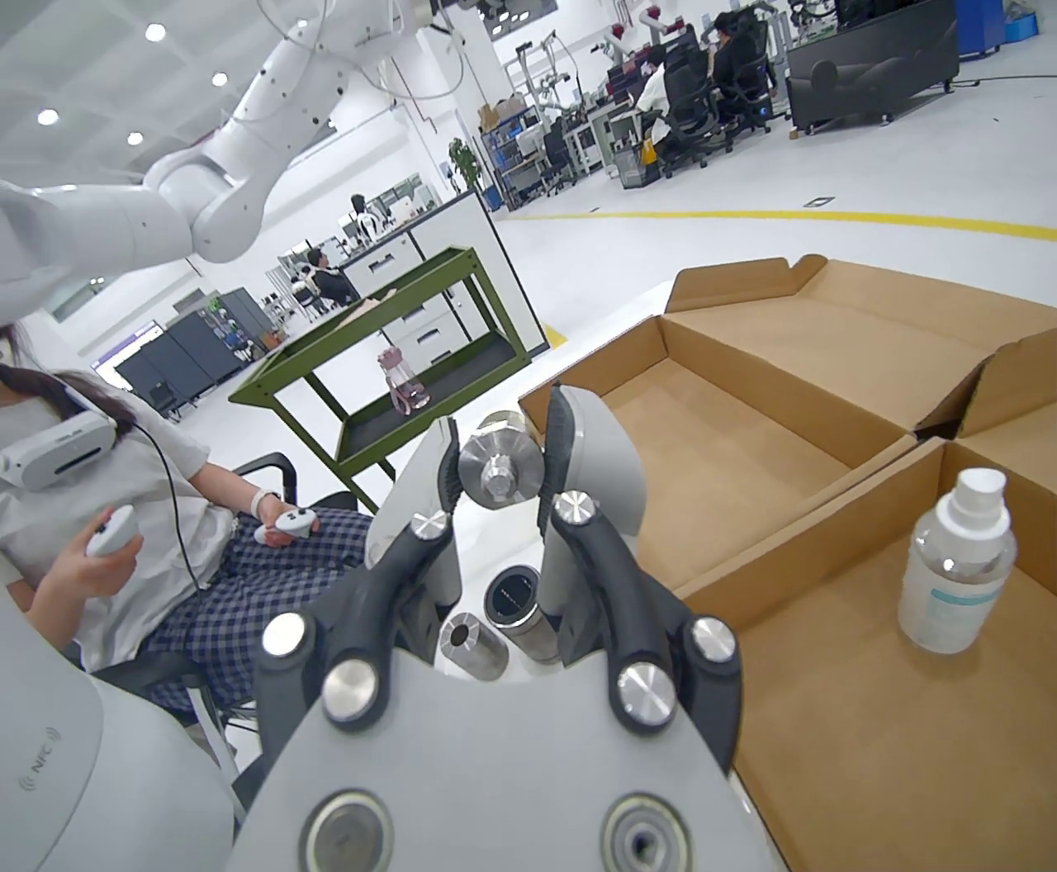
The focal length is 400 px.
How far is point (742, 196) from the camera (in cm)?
257.0
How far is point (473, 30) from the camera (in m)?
5.117
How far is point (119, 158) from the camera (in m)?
4.748
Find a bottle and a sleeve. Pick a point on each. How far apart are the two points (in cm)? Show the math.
Bottle: pixel (409, 395), depth ≈ 125.3 cm
Sleeve: pixel (188, 455), depth ≈ 76.8 cm
Gap across the image ≈ 34.6 cm
Depth gap = 125.3 − 76.8 = 48.5 cm
Total distance = √(gap across the image² + depth gap²) = √(34.6² + 48.5²) = 59.6 cm
